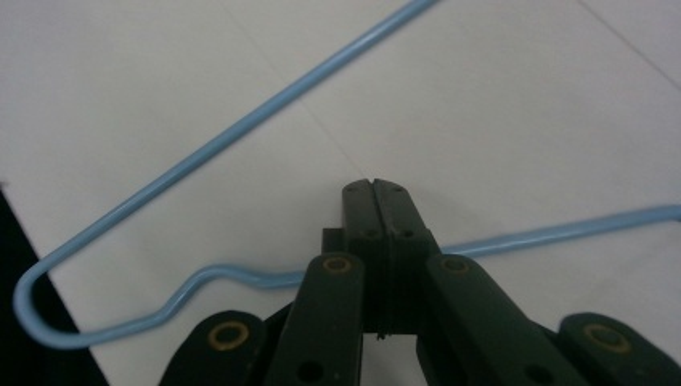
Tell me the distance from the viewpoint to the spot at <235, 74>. 126 mm
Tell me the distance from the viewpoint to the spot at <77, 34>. 136 mm
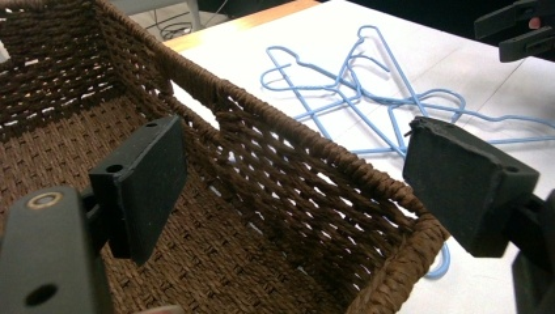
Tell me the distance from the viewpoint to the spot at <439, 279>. 210 mm
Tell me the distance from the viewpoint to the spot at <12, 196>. 246 mm
